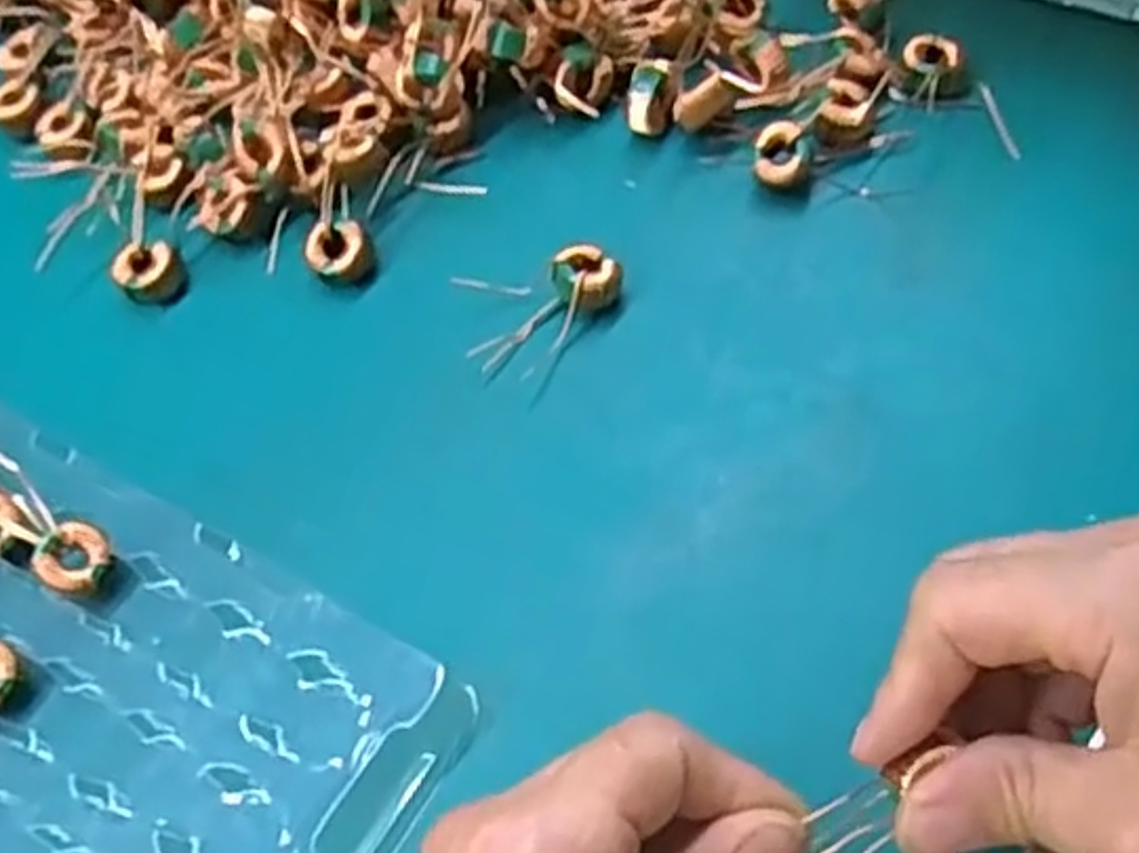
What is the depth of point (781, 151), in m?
0.412
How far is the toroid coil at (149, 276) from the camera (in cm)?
42.3
